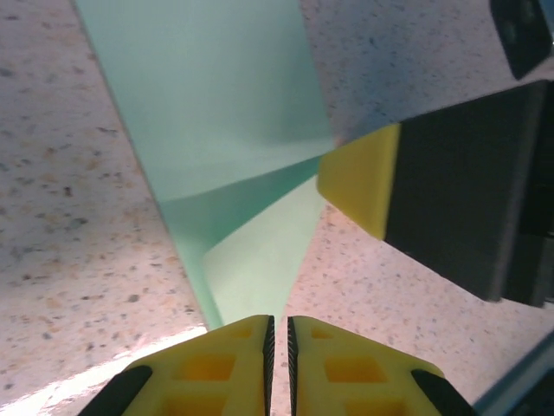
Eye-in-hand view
<question>What is the distance between the camera and the sheet at (x=216, y=113)?</question>
<answer>148 millimeters.</answer>
<question>What is the distance between the camera and the point at (x=544, y=230)?</question>
<answer>93 millimeters.</answer>
<question>What is the distance between the camera and the point at (x=272, y=147)?</question>
<answer>164 millimeters.</answer>
<question>What is the distance between the camera and the point at (x=22, y=42)?</question>
<answer>111 millimeters.</answer>
<question>What is the distance between the camera and the point at (x=388, y=13)?</question>
<answer>197 millimeters.</answer>
<question>What is the distance between the camera and the point at (x=29, y=99)?</question>
<answer>113 millimeters.</answer>
<question>Give me the depth of the point at (x=508, y=119).</question>
<answer>88 millimeters.</answer>
<question>The point at (x=37, y=258) is how far from the camera?</question>
<answer>118 millimeters.</answer>
